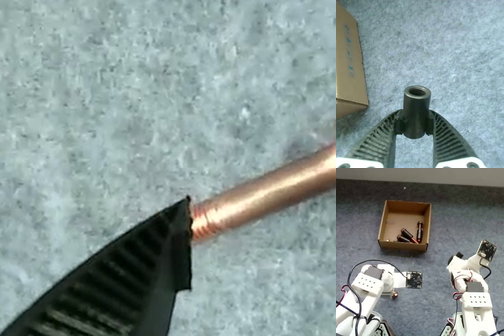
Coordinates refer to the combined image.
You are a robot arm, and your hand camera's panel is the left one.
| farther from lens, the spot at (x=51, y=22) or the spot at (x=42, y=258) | the spot at (x=42, y=258) |
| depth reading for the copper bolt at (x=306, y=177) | 134 mm |
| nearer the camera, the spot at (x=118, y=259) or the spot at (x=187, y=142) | the spot at (x=118, y=259) |
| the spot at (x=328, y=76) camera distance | 126 mm |
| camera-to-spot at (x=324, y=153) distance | 132 mm |
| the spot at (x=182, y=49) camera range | 134 mm |
